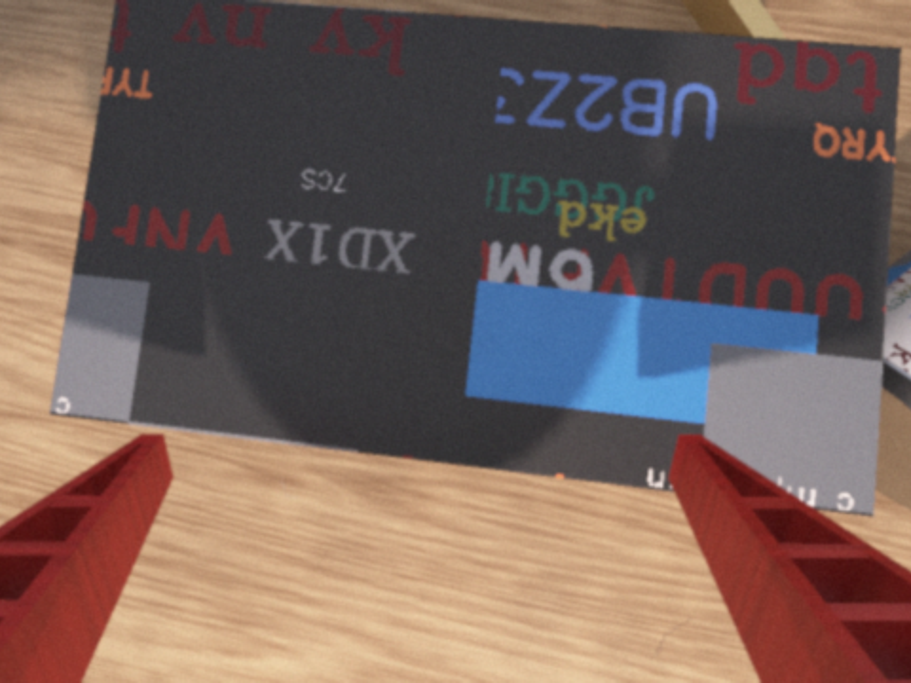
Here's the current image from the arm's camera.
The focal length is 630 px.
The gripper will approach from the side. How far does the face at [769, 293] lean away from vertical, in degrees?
90°

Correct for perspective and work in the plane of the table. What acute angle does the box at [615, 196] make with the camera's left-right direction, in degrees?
6°

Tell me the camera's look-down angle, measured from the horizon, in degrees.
85°

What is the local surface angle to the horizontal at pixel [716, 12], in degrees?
90°

